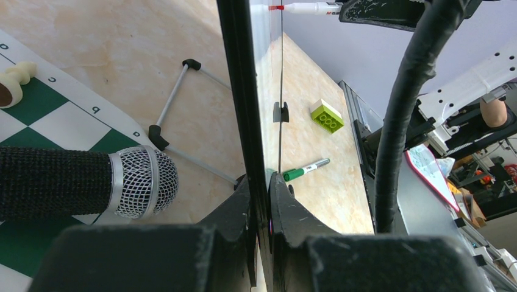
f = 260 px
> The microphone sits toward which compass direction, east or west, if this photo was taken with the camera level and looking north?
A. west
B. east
A
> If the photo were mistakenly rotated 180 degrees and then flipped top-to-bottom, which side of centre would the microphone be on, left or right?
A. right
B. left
A
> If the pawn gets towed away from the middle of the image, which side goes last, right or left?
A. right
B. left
A
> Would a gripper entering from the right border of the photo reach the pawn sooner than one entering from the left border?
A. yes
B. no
B
